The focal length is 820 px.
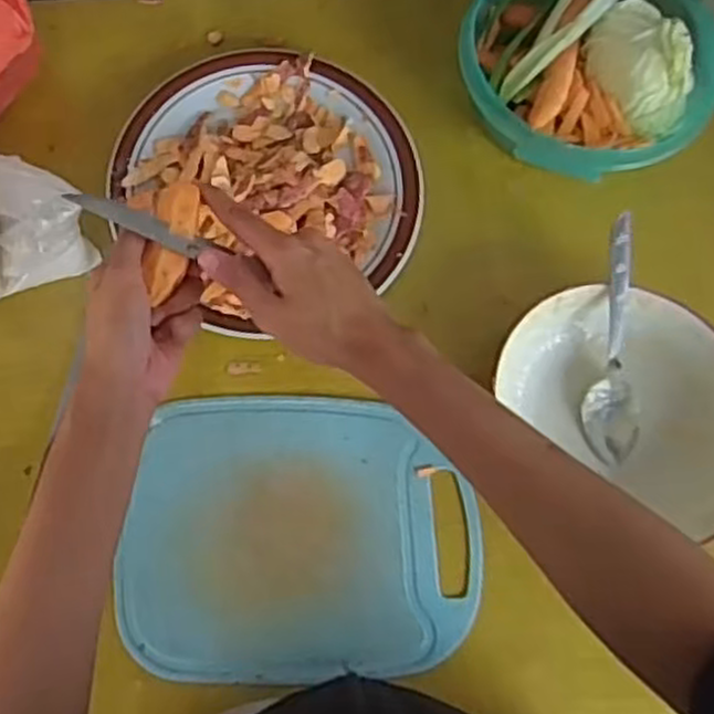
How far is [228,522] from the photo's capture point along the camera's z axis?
0.600 m

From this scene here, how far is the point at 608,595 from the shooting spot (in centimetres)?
43.0

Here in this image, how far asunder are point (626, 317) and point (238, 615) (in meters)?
0.344

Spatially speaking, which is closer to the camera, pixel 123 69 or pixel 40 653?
pixel 40 653

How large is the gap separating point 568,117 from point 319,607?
0.417m

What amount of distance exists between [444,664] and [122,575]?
8.76 inches

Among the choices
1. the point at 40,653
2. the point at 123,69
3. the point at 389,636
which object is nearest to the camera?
the point at 40,653

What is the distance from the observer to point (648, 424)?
637 mm

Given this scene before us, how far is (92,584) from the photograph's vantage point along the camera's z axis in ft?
1.337

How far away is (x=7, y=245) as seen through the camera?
565 mm

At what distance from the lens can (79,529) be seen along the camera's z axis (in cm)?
40.5

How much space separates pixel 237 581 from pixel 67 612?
0.687 feet

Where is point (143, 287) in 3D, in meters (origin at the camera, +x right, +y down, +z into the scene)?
(-0.121, -0.039, 0.446)

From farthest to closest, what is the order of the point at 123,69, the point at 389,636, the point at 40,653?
the point at 123,69, the point at 389,636, the point at 40,653

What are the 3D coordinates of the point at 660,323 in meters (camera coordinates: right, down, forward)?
(0.210, -0.030, 0.631)

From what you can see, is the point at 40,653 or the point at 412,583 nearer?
the point at 40,653

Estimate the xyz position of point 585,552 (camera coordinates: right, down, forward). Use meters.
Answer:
(0.102, 0.086, 0.429)

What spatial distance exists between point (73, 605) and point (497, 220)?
17.35 inches

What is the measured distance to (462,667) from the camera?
60.5 cm

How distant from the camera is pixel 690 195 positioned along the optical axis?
72.4 cm

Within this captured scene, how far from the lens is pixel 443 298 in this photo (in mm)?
673

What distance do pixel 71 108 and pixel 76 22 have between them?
0.102m
